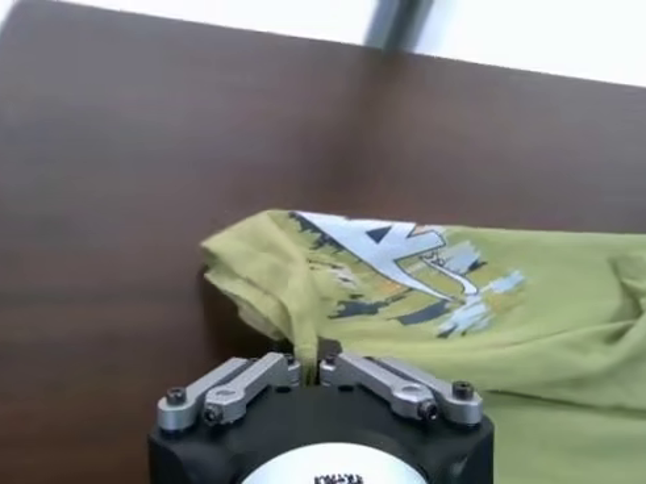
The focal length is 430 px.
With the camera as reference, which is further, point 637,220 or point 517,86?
point 517,86

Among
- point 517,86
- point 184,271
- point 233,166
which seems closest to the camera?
point 184,271

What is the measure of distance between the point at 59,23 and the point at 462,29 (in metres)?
0.642

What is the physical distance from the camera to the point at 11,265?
249mm

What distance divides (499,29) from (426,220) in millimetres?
592

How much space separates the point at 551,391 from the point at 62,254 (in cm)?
31.4

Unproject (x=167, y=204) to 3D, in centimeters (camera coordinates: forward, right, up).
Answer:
(31.5, -11.6, 2.8)

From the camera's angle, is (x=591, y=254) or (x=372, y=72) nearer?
(x=591, y=254)

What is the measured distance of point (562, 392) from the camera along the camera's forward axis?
26.9 centimetres

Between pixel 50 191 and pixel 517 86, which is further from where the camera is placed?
pixel 517 86

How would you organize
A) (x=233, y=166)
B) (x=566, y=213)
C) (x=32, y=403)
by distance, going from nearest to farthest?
(x=32, y=403), (x=233, y=166), (x=566, y=213)

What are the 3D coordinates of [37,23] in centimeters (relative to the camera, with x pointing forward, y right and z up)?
(40.9, -28.6, 21.9)

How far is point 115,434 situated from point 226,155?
0.233 metres

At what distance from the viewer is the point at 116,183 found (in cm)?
31.3

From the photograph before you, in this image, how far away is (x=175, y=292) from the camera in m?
0.272

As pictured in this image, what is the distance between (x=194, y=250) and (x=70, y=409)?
0.123m

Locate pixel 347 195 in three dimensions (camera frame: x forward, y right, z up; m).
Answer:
(0.374, 0.021, 0.040)

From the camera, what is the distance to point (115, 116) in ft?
1.172

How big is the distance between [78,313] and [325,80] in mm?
363

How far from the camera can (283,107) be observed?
0.434 meters

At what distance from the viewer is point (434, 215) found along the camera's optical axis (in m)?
0.388

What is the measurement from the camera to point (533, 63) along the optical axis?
86.5 cm

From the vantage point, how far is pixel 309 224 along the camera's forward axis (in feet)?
0.977
